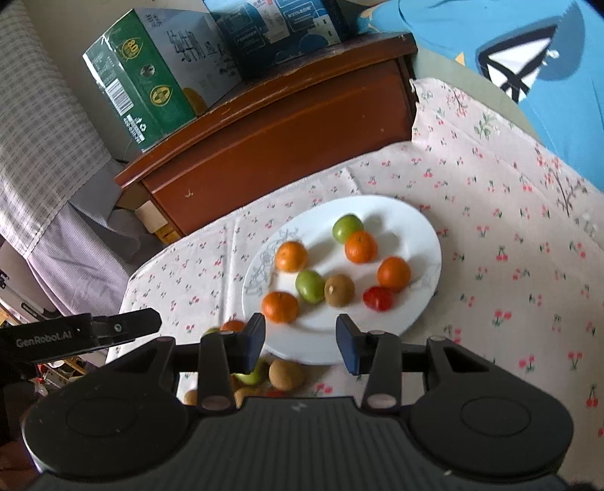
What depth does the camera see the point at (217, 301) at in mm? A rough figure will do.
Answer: 334
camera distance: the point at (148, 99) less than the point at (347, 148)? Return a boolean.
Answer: true
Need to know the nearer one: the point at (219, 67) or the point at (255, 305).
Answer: point at (255, 305)
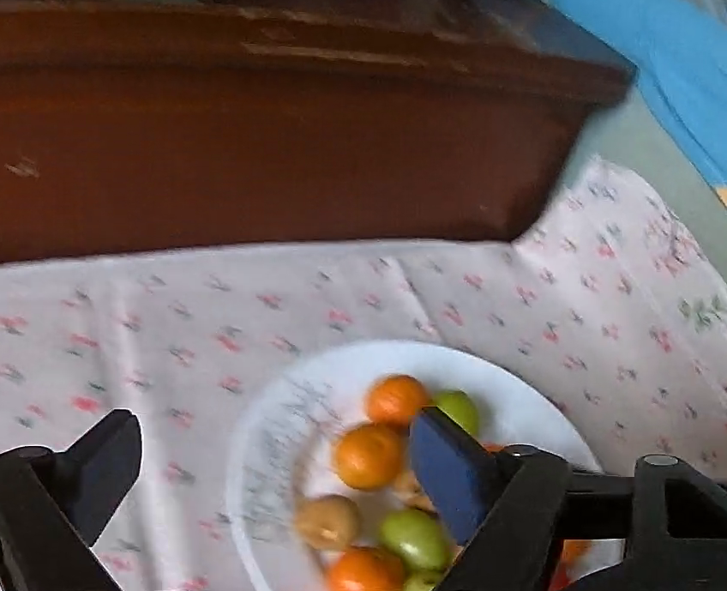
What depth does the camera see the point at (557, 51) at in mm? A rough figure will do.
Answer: 378
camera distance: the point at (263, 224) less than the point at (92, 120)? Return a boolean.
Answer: false
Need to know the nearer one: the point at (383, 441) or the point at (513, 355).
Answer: point at (383, 441)
